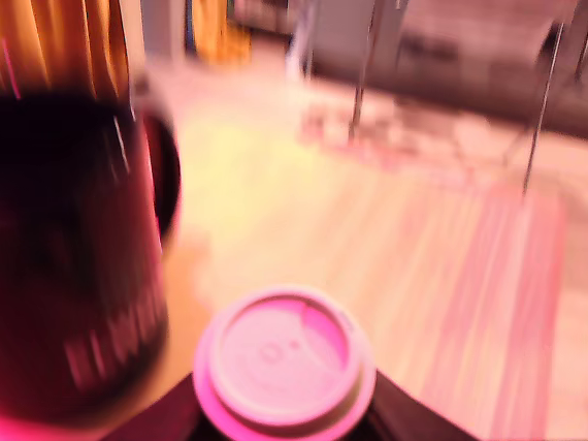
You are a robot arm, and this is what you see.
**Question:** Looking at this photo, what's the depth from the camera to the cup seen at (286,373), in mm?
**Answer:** 86 mm or so.

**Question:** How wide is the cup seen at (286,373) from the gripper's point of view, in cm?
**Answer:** The cup seen at (286,373): about 3.2 cm.

